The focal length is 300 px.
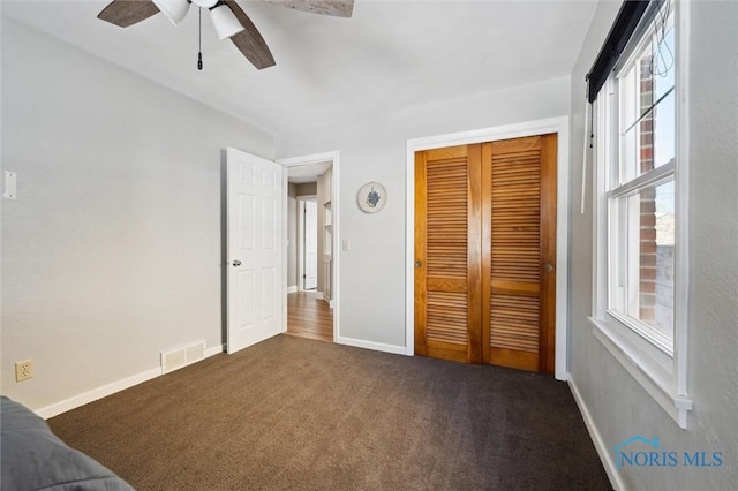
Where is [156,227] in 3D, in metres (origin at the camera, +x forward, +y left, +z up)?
(2.54, 1.80, 0.15)

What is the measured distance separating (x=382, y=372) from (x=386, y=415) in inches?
25.3

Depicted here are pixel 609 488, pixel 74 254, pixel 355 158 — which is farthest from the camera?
pixel 355 158

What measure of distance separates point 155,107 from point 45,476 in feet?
9.03

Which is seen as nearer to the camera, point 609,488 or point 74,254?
point 609,488

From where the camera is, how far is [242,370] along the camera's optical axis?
8.67 ft

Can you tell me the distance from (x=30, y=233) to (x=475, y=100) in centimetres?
344

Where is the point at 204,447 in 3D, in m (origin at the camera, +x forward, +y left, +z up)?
(1.65, 0.90, -1.11)

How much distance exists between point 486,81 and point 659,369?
2.33m

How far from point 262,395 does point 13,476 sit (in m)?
1.75

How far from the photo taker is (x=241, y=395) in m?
2.21

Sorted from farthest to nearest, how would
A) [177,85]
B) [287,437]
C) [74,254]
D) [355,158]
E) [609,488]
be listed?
[355,158], [177,85], [74,254], [287,437], [609,488]

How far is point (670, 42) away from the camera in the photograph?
1124mm

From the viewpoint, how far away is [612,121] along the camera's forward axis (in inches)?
66.1

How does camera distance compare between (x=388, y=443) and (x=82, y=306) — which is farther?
(x=82, y=306)

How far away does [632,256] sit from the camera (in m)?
1.53

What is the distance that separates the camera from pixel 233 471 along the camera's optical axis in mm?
1481

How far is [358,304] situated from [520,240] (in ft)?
5.69

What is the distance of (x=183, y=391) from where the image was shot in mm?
2273

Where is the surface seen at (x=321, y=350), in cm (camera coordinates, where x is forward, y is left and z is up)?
(312, 50, -110)

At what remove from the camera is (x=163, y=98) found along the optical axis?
258 centimetres

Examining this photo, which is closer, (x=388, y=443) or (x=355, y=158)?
(x=388, y=443)

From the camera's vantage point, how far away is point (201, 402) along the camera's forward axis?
2.11 meters
